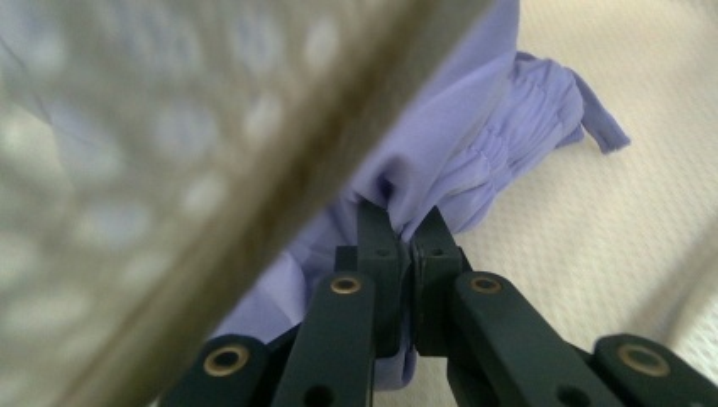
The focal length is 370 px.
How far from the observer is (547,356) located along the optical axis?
2.04 inches

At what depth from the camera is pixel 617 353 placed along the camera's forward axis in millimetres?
53

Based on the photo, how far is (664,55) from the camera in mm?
165

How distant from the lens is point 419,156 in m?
0.09

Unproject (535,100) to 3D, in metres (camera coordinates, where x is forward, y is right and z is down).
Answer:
(0.120, 0.058, -0.034)

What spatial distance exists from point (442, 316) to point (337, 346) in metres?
0.03

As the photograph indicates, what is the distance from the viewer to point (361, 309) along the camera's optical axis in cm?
6.2

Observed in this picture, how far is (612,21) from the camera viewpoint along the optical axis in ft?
0.58

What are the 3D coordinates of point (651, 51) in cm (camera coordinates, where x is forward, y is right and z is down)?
(16.7, 13.3, -6.9)

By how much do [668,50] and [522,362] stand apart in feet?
0.62

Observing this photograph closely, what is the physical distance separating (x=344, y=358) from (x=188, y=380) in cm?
2.3

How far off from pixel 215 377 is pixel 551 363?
0.156ft

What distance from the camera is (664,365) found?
0.05 m

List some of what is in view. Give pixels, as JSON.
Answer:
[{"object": "crumpled lilac cloth", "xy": [474, 153]}]

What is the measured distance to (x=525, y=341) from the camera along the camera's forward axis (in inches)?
2.17
